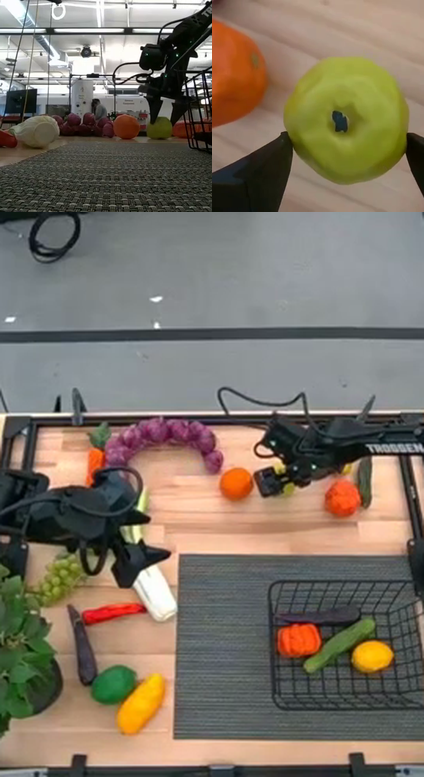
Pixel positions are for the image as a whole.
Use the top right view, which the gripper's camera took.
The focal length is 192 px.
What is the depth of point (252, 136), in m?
0.162
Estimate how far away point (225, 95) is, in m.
0.103
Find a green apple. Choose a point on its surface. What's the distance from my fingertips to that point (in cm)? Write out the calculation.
Where the fingertips would meet: pixel (351, 139), depth ≈ 10.9 cm
Green apple: pixel (345, 119), depth ≈ 8.9 cm
Ahead = object depth - fingertip depth = 8.9 - 10.9 = -2.0 cm
Right of the fingertips ≈ -0.5 cm
Down from the fingertips ≈ -1.3 cm
Total distance = √(ahead² + right² + down²) = √((-2.0)² + (-0.5)² + (-1.3)²) = 2.4 cm
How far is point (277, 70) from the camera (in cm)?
15.6
